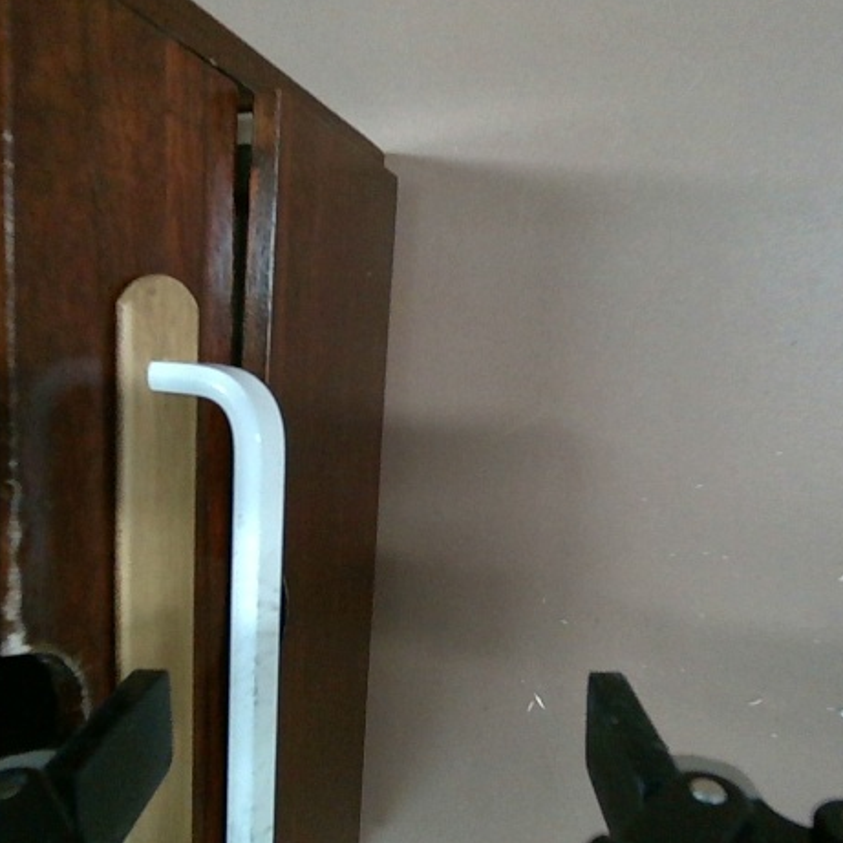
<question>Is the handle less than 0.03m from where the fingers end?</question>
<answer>nope</answer>
